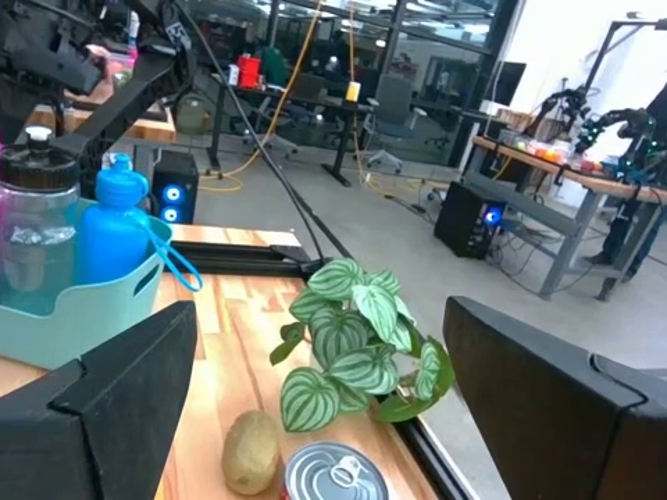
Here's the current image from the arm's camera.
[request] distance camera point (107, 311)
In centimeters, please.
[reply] 41.5 cm
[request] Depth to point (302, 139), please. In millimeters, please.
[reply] 4919 mm
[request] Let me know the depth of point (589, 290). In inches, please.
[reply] 136.8 in
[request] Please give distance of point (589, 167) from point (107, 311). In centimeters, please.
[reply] 317.4 cm
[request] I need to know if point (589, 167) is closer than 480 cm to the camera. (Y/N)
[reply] Y
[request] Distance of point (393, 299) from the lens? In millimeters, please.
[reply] 470 mm
